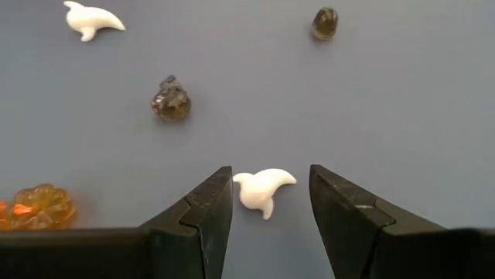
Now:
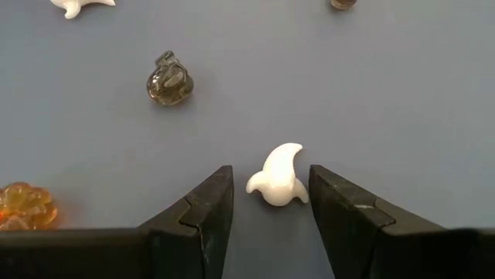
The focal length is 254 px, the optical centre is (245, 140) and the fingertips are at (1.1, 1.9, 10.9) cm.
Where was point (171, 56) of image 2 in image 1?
[173, 80]
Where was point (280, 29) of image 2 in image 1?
[269, 56]
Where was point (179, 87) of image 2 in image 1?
[180, 107]
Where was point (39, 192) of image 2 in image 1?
[61, 192]
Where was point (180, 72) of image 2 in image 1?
[181, 94]
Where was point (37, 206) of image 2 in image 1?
[59, 204]
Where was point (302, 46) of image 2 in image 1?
[288, 72]
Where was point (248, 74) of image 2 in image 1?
[239, 95]
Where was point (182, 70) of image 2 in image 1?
[183, 93]
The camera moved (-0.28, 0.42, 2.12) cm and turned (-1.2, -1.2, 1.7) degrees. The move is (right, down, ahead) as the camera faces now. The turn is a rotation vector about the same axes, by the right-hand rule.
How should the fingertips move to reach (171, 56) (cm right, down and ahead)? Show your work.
Match in image 1: (173, 80)
Lens distortion: small
Without the rotation = (173, 80) rotated by (1.2, 1.2, -1.7) degrees = (177, 77)
Parallax in y = 77 - 56 = 21 px
Pixels from centre = 77 - 140 = -63 px
Depth = (focal length * move down - pixels from centre * move ahead) / parallax = (254 * 0.42 - (-63) * 2.12) / 21 = (106.68 - (-133.56)) / 21 = 240.24 / 21 = 11.4 cm
Right of the camera = (x - centre x) * depth / focal length = (171 - 245) * 11.4 / 254 = -3.3 cm
Down from the camera = (y - centre y) * depth / focal length = (56 - 140) * 11.4 / 254 = -3.8 cm
From the fingertips = (right, down, depth) - fingertips = (-3.3, -3.8, 11.4) - (1.1, 1.9, 10.9) = (-4.4, -5.7, 0.5) cm
If I closed now, would that point be between the fingertips? no
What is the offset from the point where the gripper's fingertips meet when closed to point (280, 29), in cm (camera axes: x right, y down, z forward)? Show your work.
Match in image 1: (269, 56)
Lens distortion: small
Without the rotation = (269, 56) rotated by (1.2, 1.2, -1.7) degrees = (272, 49)
Parallax in y = 49 - 29 = 20 px
Pixels from centre = 49 - 140 = -91 px
Depth = (focal length * move down - pixels from centre * move ahead) / parallax = (254 * 0.42 - (-91) * 2.12) / 20 = (106.68 - (-192.92)) / 20 = 299.6 / 20 = 15.0 cm
Right of the camera = (x - centre x) * depth / focal length = (280 - 245) * 15.0 / 254 = 2.1 cm
Down from the camera = (y - centre y) * depth / focal length = (29 - 140) * 15.0 / 254 = -6.6 cm
From the fingertips = (right, down, depth) - fingertips = (2.1, -6.6, 15.0) - (1.1, 1.9, 10.9) = (1.0, -8.5, 4.1) cm
If I closed now, would that point be between the fingertips? no
